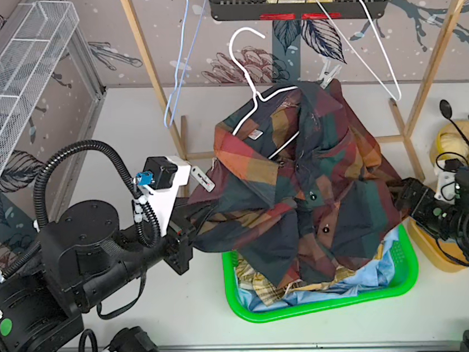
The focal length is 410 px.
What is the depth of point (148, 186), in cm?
47.3
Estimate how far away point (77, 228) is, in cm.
40.4
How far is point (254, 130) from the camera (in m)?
0.635
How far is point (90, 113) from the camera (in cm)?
124.0
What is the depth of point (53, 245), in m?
0.385
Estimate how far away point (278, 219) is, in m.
0.686
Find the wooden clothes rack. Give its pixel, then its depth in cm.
(174, 128), 96.3 cm
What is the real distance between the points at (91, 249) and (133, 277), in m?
0.101
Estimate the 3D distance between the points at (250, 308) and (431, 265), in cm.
40.3
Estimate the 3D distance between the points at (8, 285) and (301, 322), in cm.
49.1
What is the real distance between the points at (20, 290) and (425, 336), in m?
0.724
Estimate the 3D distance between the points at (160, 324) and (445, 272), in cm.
60.4
